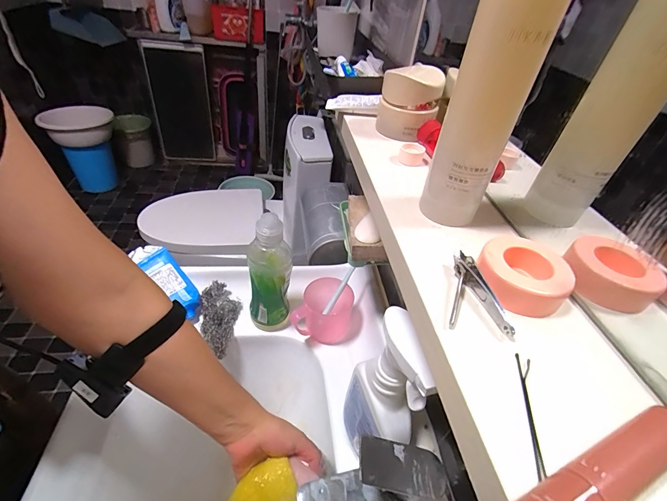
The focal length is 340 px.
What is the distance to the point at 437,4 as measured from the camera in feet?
6.011

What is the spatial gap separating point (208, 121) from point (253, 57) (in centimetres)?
51.5

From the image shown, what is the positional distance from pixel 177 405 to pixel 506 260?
360mm

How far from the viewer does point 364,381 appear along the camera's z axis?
40.7 cm

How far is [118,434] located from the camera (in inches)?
18.85

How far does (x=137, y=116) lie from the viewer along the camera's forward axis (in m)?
2.268

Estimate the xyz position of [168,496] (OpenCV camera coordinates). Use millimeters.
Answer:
(-249, 373, 511)

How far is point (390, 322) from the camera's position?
33.8 cm

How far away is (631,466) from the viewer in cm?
12.0

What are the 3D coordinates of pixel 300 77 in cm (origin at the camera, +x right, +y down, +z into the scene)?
(-17.7, -93.8, 183.2)

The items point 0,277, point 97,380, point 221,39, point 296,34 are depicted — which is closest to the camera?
point 0,277

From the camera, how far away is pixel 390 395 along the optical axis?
0.370 metres

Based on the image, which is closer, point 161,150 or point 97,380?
point 97,380

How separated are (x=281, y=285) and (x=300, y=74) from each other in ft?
5.377

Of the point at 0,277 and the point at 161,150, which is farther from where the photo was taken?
the point at 161,150

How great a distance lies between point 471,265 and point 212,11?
2.363 m

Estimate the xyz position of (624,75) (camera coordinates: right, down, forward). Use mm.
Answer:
(189, -114, 219)

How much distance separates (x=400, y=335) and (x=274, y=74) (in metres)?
2.207

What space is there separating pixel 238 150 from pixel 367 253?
226.8cm

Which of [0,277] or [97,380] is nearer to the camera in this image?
[0,277]

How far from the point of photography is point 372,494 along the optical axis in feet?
1.096

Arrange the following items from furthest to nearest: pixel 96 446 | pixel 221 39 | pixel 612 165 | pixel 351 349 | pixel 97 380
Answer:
pixel 221 39 → pixel 351 349 → pixel 96 446 → pixel 97 380 → pixel 612 165

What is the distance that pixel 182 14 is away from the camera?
1.952 m
